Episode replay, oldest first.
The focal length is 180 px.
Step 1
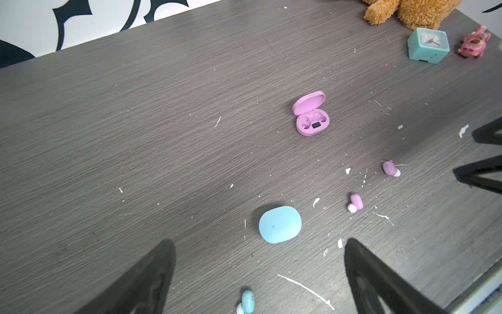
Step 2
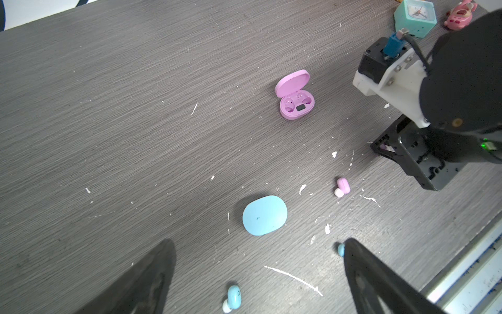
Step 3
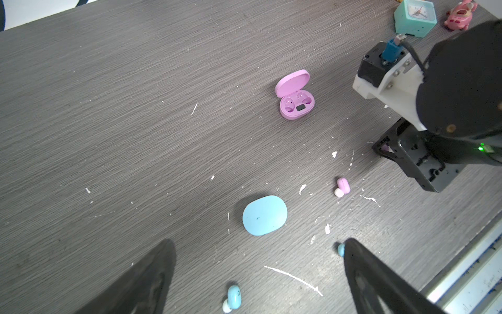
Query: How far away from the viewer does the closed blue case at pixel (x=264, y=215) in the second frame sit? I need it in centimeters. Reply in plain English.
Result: Somewhere near 22.1 centimetres.
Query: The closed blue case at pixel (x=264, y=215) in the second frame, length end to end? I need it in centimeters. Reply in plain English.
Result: About 5.8 centimetres, I think.
